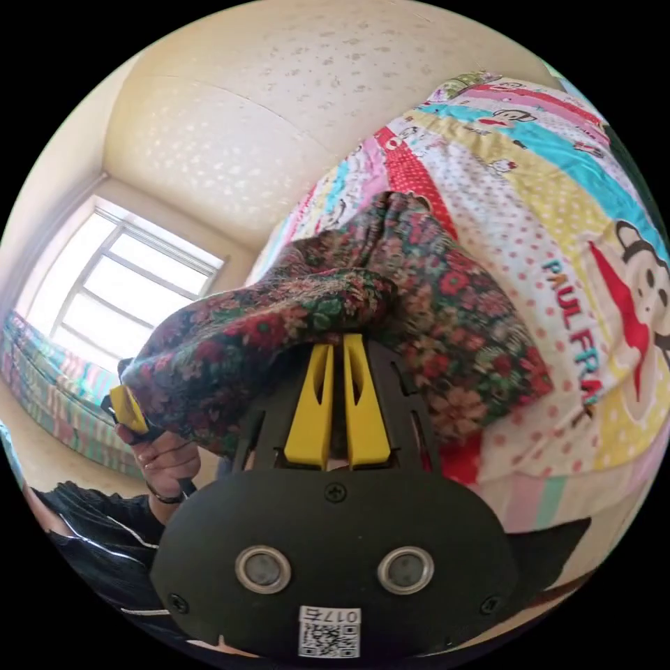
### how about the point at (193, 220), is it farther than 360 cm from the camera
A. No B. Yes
A.

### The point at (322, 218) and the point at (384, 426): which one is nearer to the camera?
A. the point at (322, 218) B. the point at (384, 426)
B.

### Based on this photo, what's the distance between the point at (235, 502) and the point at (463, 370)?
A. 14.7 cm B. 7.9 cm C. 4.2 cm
A.

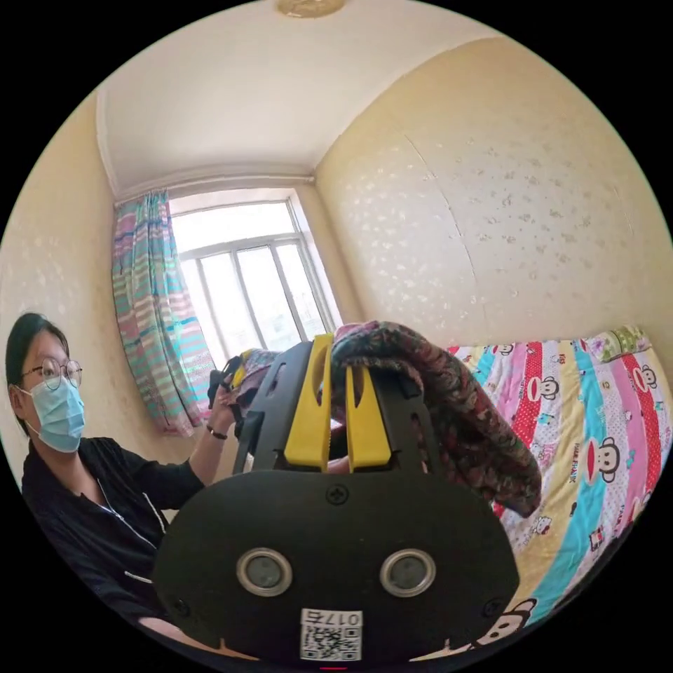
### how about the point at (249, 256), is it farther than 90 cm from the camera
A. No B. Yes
B.

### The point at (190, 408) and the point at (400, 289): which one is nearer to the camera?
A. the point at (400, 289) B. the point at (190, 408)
B.

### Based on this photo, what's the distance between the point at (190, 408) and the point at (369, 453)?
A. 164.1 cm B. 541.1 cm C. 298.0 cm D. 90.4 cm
A.

